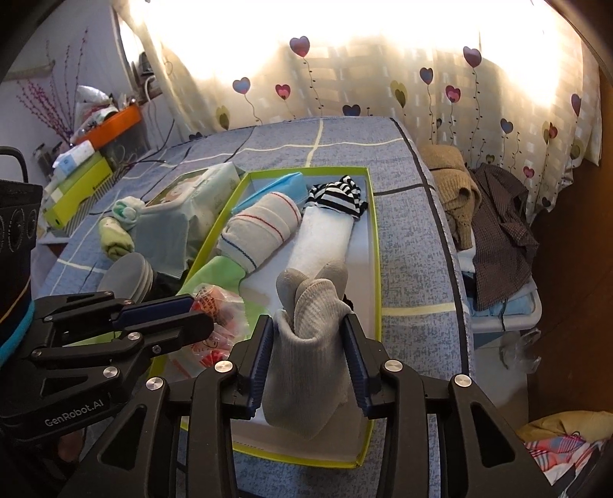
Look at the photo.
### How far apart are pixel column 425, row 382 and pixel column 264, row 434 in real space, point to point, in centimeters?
around 10.8 cm

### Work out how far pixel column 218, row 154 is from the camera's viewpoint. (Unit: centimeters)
around 44.3 cm

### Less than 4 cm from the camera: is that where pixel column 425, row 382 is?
no

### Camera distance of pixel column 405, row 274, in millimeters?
around 189 mm

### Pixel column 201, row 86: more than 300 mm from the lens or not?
yes

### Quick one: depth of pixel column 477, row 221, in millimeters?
around 468 mm

